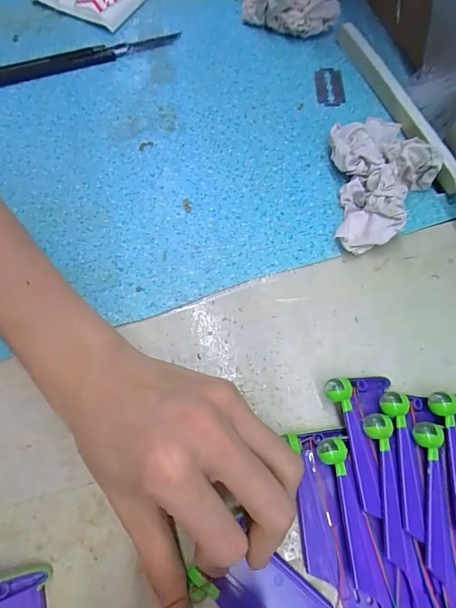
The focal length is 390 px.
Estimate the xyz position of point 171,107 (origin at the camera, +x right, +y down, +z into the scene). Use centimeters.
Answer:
(-4.5, -15.6, 31.2)

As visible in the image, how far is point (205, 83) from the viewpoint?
319 mm

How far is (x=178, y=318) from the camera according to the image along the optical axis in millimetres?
248

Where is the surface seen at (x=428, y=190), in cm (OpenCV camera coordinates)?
(13.9, -7.9, 27.2)

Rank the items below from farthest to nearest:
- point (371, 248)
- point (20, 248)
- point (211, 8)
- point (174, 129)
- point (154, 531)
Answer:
1. point (211, 8)
2. point (174, 129)
3. point (371, 248)
4. point (20, 248)
5. point (154, 531)

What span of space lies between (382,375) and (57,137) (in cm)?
28.8

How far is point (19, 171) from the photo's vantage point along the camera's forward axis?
29.4cm

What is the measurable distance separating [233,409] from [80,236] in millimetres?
168

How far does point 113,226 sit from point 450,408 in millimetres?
233

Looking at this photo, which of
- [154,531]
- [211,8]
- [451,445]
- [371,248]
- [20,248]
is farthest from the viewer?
[211,8]

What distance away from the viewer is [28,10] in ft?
1.181

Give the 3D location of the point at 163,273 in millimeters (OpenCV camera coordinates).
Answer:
(-42, -20, 259)

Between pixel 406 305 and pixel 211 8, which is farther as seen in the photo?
pixel 211 8

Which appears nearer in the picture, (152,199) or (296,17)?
(152,199)

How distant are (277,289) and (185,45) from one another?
0.786 feet

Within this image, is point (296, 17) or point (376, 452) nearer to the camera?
point (376, 452)

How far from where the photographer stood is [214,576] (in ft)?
0.611

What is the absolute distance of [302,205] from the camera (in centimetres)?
27.4

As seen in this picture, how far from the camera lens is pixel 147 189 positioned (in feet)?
0.931

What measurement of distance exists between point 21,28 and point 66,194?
19.9 cm

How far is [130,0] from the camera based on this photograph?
1.100ft

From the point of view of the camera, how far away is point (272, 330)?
24.3cm

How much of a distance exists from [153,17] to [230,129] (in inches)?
5.39
